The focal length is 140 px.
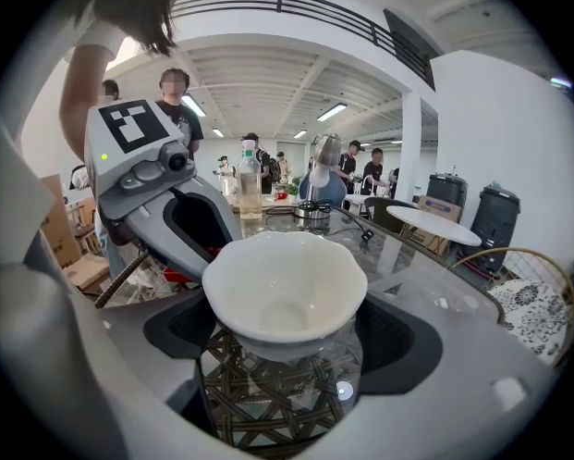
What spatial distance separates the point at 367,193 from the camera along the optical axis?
1.95 m

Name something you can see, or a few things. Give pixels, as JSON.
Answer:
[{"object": "cup", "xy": [285, 292]}]

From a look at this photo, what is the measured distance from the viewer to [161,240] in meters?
0.09

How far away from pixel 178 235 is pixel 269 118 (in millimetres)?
5070

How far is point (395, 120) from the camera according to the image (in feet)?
8.73

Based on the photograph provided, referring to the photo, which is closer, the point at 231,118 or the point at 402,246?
the point at 402,246

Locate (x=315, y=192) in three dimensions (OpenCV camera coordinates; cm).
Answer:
(10.0, -12.9, 47.4)

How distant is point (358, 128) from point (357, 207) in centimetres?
385.7

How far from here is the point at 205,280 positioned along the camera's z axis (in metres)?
0.06

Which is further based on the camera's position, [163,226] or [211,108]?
[211,108]

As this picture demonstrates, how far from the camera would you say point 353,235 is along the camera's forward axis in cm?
35.3

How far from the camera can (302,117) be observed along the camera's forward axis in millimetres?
3481

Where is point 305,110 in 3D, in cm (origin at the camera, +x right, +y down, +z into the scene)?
(51.8, -323.7, 306.9)

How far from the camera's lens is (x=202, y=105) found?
2.44 meters

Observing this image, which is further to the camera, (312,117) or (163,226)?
(312,117)

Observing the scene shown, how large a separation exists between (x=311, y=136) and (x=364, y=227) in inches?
215.60

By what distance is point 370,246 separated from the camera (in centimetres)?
29.8

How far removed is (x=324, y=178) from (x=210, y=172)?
562.7cm
